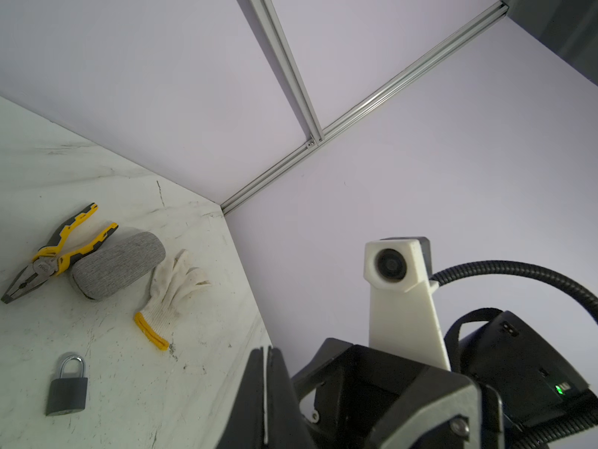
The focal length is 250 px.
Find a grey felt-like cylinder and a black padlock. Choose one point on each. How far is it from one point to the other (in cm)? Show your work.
Grey felt-like cylinder: pixel (115, 265), depth ≈ 34.5 cm
Black padlock: pixel (68, 390), depth ≈ 25.5 cm
Offset in the image plane ≈ 10.3 cm
Depth offset = 34.5 - 25.5 = 9.0 cm
Distance = √(offset in the image plane² + depth offset²) = √(10.3² + 9.0²) = 13.7 cm
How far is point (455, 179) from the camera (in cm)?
64.4
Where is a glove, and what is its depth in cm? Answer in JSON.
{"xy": [178, 279], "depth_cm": 47.8}
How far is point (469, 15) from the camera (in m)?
0.654
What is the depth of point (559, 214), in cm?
55.2
